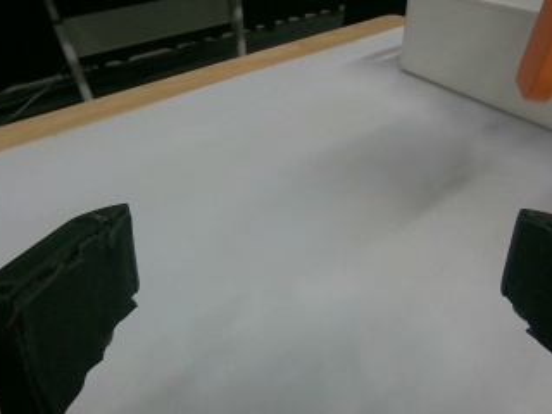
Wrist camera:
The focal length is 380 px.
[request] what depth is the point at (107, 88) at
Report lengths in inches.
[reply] It's roughly 72.0 in from the lens.
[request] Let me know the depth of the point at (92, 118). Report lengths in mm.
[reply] It's 432 mm away.
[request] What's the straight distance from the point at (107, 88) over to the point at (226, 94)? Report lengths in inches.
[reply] Looks like 65.4 in.
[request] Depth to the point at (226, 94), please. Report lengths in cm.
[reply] About 42.1 cm.
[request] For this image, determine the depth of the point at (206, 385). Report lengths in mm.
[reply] The point at (206, 385) sits about 188 mm away.
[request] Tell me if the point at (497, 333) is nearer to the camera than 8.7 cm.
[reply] no
